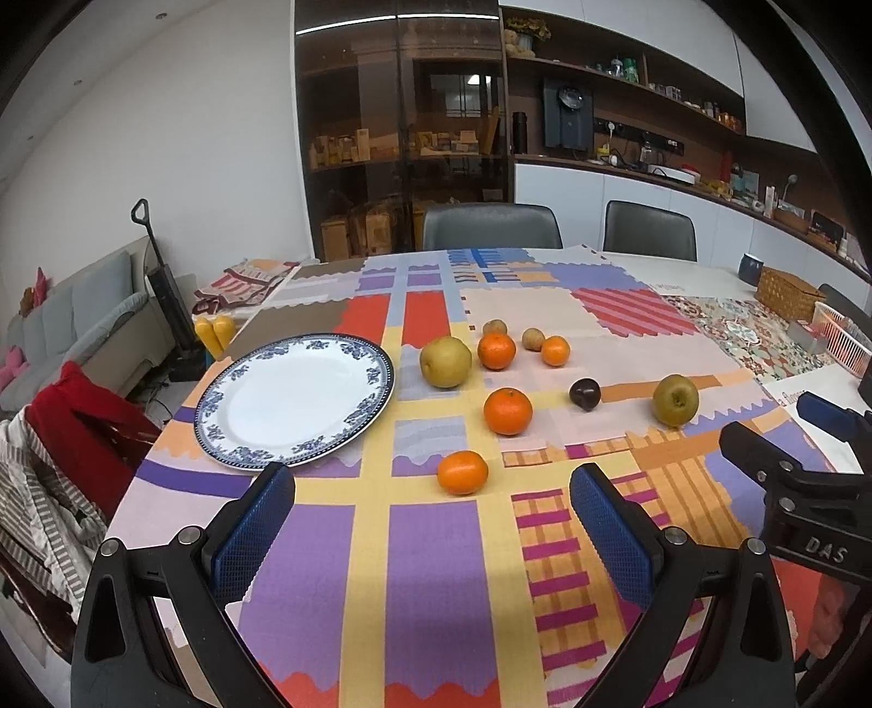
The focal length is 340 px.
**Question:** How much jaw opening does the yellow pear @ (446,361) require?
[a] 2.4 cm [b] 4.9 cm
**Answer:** [b]

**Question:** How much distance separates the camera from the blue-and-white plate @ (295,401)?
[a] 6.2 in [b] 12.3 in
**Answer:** [b]

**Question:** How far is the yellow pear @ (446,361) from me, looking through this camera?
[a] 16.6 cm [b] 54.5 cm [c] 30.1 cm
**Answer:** [c]

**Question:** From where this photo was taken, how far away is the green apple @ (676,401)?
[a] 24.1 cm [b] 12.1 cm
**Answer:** [a]

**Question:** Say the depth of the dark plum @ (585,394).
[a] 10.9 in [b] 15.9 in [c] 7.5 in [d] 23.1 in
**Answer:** [a]

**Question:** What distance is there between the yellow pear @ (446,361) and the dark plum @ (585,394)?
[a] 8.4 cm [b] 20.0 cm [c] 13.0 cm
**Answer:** [c]

